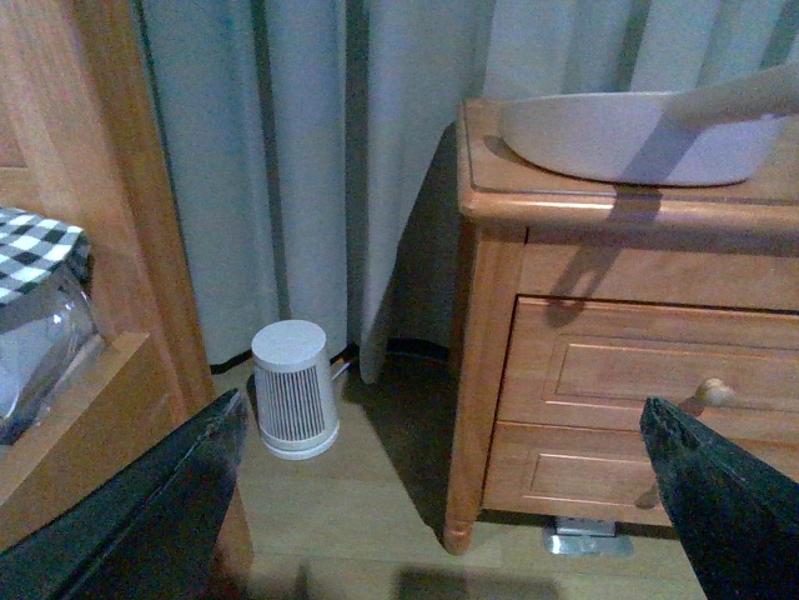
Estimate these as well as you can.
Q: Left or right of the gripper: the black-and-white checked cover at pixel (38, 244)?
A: left
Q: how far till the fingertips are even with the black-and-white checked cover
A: 20.1 centimetres
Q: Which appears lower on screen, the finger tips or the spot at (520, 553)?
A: the spot at (520, 553)
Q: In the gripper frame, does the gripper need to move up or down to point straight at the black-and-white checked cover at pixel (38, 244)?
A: down
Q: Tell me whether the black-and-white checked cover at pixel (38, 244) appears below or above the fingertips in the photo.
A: above
